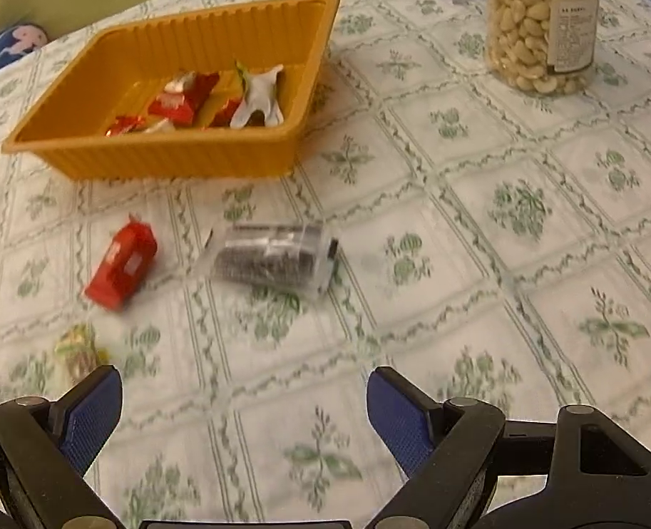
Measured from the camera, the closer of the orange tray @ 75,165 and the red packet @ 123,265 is the red packet.
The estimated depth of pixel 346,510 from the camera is 23.9 cm.
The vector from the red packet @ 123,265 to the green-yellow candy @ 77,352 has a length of 6.8 cm.
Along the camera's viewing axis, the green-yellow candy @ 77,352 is 29.8 cm out.
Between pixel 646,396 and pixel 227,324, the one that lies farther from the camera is pixel 227,324.
